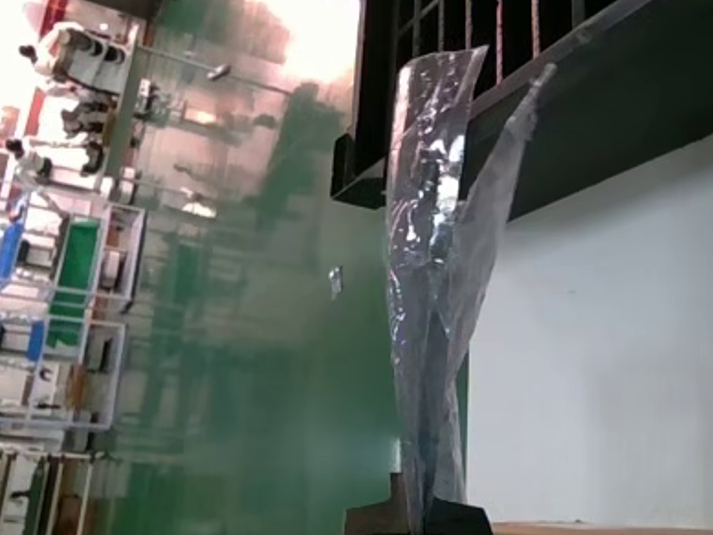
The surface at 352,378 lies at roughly 268 cm from the camera.
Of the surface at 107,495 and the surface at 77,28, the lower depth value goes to the surface at 77,28.
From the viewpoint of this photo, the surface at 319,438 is 282 cm away.
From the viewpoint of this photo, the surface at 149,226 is 658 cm away.
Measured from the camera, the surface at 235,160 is 454 cm away.
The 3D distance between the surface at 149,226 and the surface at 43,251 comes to 91 cm.
